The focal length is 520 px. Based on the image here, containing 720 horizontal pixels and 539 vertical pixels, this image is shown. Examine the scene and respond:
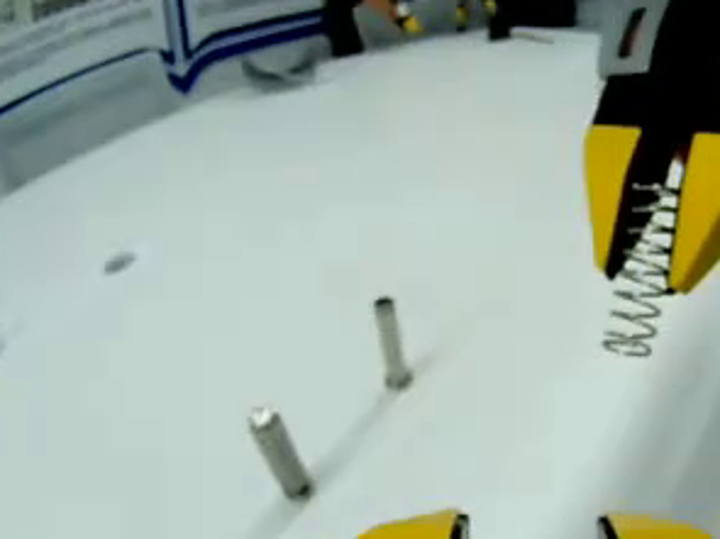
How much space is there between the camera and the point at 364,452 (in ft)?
0.86

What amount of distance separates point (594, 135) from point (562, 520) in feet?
0.56

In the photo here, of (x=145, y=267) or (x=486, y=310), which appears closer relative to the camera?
(x=486, y=310)

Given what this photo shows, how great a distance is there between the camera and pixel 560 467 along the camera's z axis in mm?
228

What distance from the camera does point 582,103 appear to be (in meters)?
0.75

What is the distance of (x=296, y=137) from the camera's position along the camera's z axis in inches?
29.34

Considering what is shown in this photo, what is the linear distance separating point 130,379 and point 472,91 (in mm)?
740

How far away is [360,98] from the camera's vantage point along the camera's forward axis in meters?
0.90

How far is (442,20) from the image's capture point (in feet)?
5.36

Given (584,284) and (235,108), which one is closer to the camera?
(584,284)

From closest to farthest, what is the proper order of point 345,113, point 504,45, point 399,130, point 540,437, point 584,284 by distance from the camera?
point 540,437 → point 584,284 → point 399,130 → point 345,113 → point 504,45

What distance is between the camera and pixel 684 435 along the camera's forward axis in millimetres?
222

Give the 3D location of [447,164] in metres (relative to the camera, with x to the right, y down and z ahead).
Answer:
(0.097, -0.119, 0.576)

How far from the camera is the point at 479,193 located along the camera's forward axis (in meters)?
0.50

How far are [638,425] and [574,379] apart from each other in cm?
4.9

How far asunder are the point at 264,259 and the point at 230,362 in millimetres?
128

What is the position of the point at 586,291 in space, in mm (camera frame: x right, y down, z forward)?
(159, 16, 341)

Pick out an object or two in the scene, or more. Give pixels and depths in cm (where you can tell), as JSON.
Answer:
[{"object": "spring", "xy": [640, 289]}, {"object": "pins", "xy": [281, 449], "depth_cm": 22.8}]
